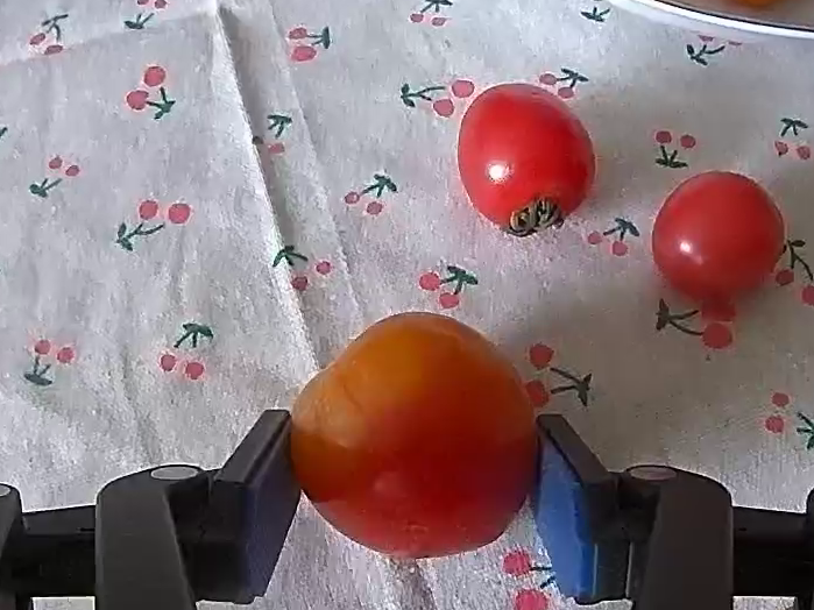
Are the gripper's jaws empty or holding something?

Holding something

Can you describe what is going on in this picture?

A gripper with dark jaws is holding a round orange and red fruit that looks like a tomato. Two smaller red tomatoes rest on a pale cloth printed with cherries. Part of a white dish shows in the top right corner.

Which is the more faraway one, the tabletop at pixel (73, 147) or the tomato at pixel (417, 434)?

The tabletop

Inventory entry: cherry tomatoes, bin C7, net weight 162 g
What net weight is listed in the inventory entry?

162 g

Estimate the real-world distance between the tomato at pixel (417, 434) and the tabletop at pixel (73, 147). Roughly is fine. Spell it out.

Fourteen centimetres

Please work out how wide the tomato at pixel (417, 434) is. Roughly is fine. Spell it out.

Four centimetres

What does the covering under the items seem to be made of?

Woven fabric

